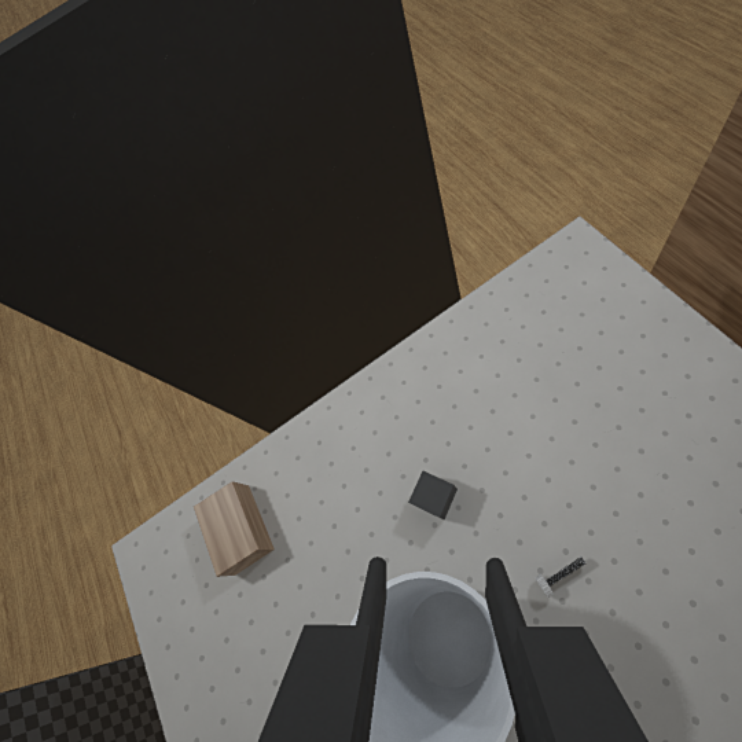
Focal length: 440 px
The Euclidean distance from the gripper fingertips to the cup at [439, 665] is 189 millimeters.
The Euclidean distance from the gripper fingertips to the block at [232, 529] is 241 millimeters.
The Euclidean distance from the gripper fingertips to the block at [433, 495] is 164 millimeters.
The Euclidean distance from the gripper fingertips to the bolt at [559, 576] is 181 millimeters.
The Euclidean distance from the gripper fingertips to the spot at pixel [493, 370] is 236 millimeters.
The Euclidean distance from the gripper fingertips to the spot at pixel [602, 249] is 340 millimeters.
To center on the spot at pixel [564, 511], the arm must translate right.
